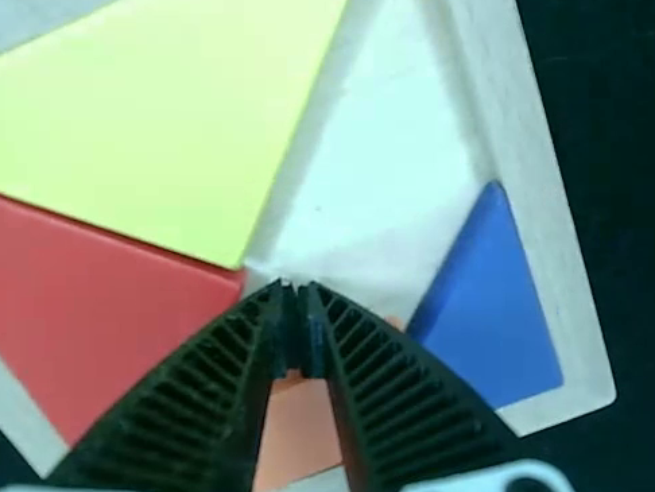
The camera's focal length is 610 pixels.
does the camera sit more than 0.05 m from the tray @ (515, 107)
[1] Yes
[2] No
1

Is point (344, 357) less than 0.2 m out from the lens?
[1] No
[2] Yes
2

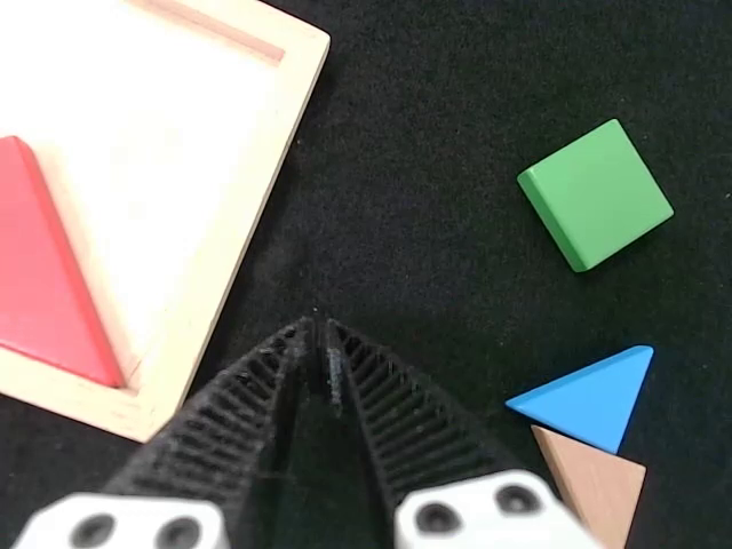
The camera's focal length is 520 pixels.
does the camera sit more than 0.2 m from the blue triangle @ (588, 394)
[1] Yes
[2] No
2

Is the tan triangle @ (595, 482) less than 0.2 m out from the lens?
[1] No
[2] Yes
2

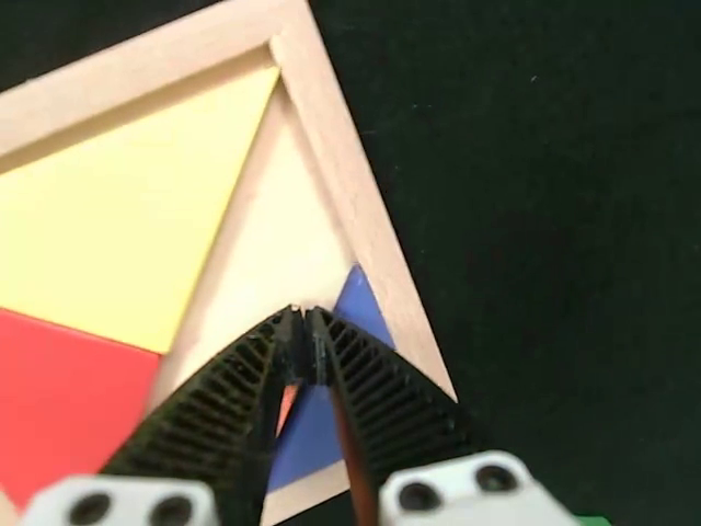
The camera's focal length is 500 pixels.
does the camera sit more than 0.2 m from the square wooden tray @ (368, 219)
[1] Yes
[2] No
2

Is point (136, 380) less than 0.092 m out from the lens?
[1] Yes
[2] No
2

